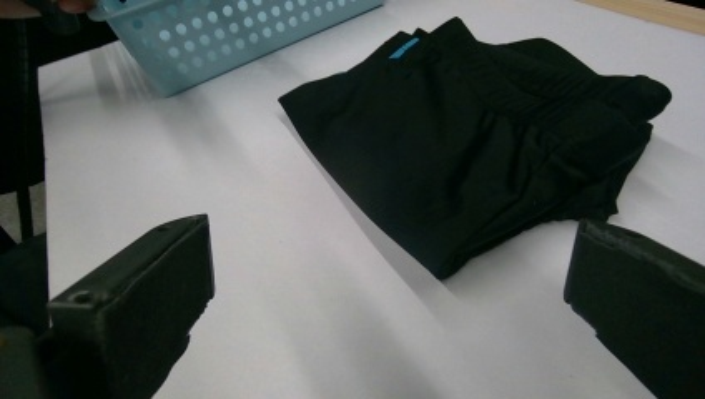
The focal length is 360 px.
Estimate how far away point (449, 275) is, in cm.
18.2
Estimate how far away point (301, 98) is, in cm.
28.6
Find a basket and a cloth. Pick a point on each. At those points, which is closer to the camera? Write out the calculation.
Basket: pixel (190, 39), depth ≈ 32.6 cm
Cloth: pixel (478, 140), depth ≈ 22.4 cm
Compare the depths: 22.4 < 32.6
Answer: cloth
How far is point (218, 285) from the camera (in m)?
0.204
